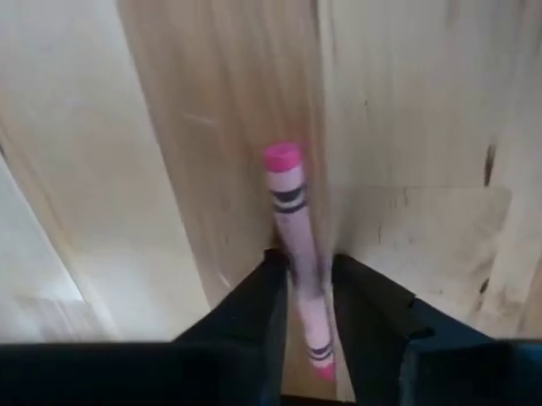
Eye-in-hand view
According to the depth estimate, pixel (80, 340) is 0.158 metres from the camera.
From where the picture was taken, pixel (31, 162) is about 0.110 metres away.
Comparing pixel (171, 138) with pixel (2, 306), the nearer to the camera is pixel (171, 138).
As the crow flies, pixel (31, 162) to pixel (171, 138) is 0.048 metres.
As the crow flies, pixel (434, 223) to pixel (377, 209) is 0.015 metres.
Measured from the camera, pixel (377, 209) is 0.094 metres away.
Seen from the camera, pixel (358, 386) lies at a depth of 0.082 metres.
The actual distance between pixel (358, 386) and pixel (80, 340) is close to 0.128 metres.
